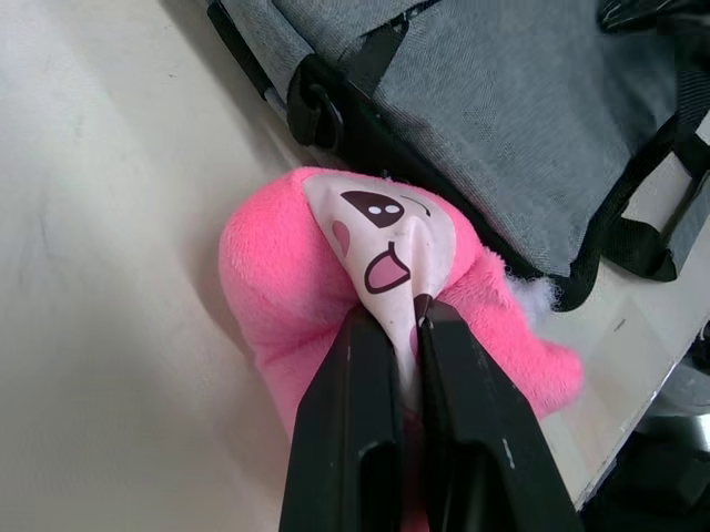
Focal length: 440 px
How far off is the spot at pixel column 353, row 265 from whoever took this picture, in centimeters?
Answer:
Approximately 8.4 cm.
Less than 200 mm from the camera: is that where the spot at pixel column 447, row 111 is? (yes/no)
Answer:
yes
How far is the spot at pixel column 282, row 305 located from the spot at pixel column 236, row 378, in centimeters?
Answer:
Approximately 4.5 cm.
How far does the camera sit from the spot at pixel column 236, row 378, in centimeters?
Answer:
About 12.4 cm from the camera.
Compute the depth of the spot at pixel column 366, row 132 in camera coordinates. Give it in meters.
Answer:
Depth: 0.125 m.
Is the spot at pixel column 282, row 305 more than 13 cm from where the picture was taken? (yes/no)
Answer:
no
